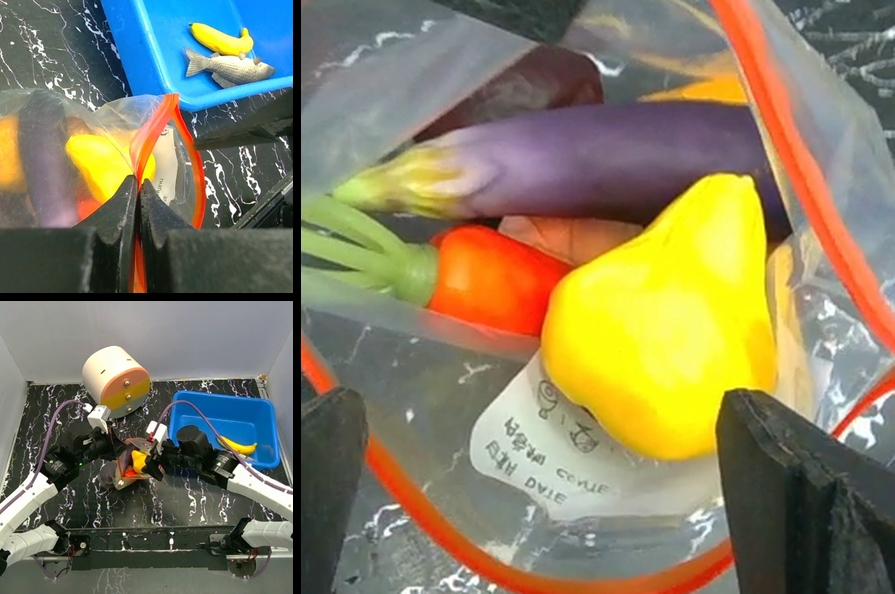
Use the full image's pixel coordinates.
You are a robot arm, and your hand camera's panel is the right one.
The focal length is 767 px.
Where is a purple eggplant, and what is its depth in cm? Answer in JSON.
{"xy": [610, 155], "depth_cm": 25.1}
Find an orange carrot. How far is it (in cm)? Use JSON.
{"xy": [497, 275], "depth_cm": 25.4}
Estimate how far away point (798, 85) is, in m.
0.133
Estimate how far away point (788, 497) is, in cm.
10.3
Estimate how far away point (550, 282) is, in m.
0.262
